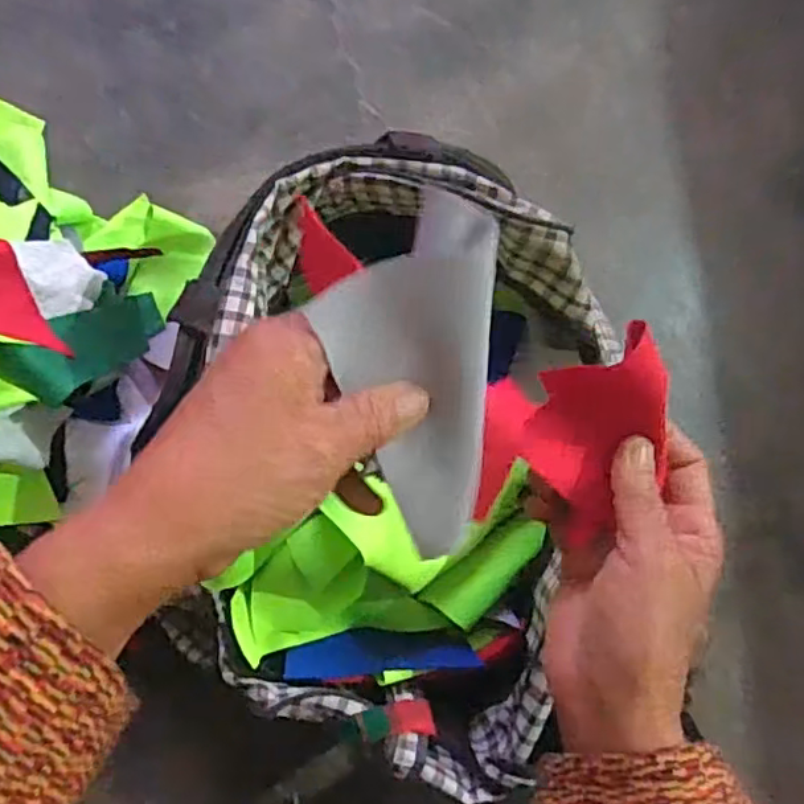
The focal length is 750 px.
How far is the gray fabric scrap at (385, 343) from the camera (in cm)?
28.8
